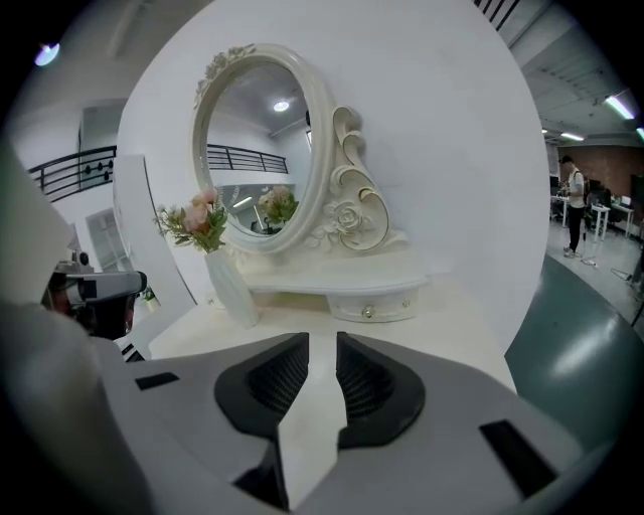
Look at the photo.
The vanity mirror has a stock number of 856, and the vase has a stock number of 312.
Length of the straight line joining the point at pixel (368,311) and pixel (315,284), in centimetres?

11.4 centimetres

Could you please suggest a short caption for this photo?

Gripper facing an ornate white vanity

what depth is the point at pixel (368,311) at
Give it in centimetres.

26.6 centimetres

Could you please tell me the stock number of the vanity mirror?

The vanity mirror's stock number is 856.

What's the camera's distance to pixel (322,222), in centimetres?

35.3 centimetres

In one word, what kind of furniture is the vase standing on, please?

Vanity

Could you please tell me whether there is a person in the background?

Yes, on the right.

